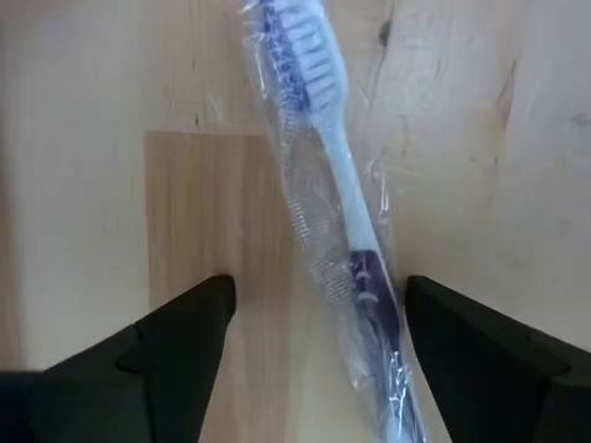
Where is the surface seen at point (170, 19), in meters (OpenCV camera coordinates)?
(-0.021, -0.035, 0.067)

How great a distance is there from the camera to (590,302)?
90mm

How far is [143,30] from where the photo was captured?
0.223ft

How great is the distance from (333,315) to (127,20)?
70 mm

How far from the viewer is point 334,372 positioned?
0.092m

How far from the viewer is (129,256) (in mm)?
81

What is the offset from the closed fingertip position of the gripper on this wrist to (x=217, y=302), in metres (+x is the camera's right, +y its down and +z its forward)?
(-0.021, -0.004, -0.036)

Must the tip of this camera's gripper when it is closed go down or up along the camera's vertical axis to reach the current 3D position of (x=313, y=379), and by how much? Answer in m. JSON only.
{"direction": "down", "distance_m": 0.018}

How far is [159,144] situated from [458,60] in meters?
0.057

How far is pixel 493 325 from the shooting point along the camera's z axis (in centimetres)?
6.5

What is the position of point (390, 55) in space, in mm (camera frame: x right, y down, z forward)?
(17, -30, 72)

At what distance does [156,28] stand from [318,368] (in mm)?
77

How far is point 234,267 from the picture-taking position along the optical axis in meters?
0.084

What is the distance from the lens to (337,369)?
92 mm

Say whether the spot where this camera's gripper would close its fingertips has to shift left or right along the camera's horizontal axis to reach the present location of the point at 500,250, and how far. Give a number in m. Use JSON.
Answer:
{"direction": "right", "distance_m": 0.037}

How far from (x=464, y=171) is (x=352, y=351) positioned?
46 millimetres

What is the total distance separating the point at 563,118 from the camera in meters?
0.077

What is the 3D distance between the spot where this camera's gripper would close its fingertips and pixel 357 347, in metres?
0.023

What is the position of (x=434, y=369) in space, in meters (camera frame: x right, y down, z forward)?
(0.027, 0.029, 0.080)

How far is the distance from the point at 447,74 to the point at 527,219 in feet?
0.113

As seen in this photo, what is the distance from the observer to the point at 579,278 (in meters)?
0.088
